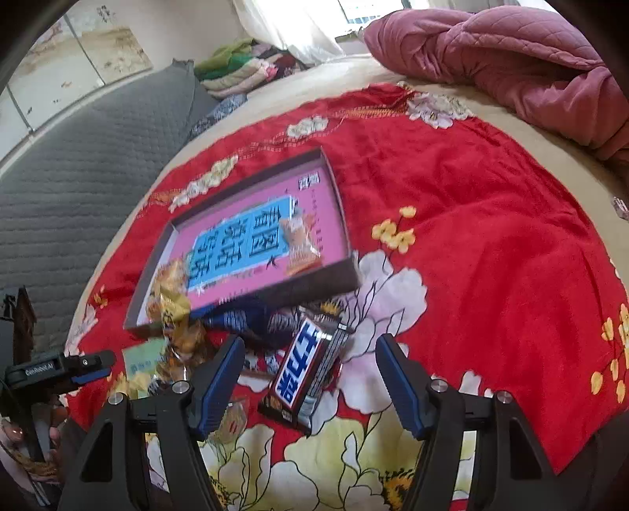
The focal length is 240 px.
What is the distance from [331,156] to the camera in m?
0.337

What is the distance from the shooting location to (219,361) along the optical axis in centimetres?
9.0

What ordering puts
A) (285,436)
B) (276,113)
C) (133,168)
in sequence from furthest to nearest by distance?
(133,168), (276,113), (285,436)

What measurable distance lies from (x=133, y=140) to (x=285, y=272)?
1118 mm

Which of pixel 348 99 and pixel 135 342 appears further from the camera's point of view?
pixel 348 99

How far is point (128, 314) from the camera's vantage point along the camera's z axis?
26.0cm

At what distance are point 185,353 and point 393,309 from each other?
0.544 ft

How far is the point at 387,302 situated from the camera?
6.67 inches

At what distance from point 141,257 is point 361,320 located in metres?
0.433

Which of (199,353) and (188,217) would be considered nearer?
(199,353)

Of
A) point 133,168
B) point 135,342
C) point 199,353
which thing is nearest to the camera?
point 199,353

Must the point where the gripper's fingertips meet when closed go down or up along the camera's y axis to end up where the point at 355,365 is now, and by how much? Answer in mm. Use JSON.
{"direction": "down", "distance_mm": 25}

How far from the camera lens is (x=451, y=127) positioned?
0.974ft

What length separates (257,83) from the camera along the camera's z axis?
1351 mm

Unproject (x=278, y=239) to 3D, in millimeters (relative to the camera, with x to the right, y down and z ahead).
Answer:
(-38, -40, 268)

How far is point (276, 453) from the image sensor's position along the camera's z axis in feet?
0.434

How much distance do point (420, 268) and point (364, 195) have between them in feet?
0.402

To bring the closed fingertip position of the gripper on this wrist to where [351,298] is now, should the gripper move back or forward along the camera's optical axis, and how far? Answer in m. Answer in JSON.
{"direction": "forward", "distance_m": 0.057}

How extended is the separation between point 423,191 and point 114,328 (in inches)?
19.02

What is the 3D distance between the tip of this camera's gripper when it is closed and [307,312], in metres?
0.032

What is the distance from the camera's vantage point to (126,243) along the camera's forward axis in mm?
495

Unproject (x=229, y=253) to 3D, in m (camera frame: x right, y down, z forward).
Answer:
(-0.102, -0.027, 0.289)

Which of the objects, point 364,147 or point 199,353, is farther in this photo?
point 364,147

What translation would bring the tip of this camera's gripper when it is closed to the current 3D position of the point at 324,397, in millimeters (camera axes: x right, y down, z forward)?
(7, 47, 20)

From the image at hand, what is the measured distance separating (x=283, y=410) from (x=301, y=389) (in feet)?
0.074

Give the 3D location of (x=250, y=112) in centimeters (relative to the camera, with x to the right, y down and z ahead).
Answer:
(-25.8, -68.4, 82.6)

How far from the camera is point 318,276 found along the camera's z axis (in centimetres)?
18.3
